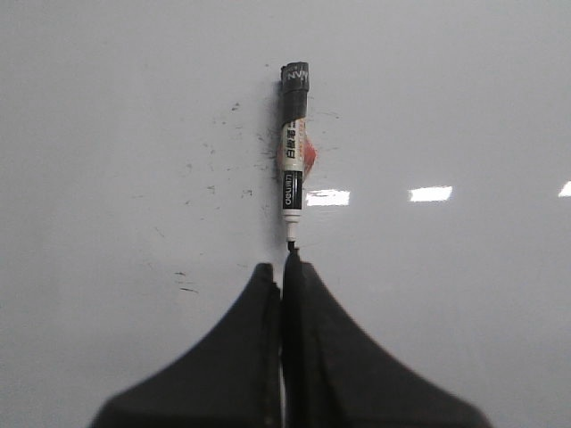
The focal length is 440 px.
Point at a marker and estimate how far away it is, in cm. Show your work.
Location: (296, 71)
Endpoints: (295, 62), (295, 241)
Span in the image = 241 - 62 = 179 px
Real span ≈ 13.1 cm
Distance from the camera = focal length × real span / span in the image = 440 × 13.1 / 179 = 32.2 cm
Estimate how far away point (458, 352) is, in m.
0.339
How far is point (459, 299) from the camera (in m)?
0.342
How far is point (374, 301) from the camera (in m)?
0.342
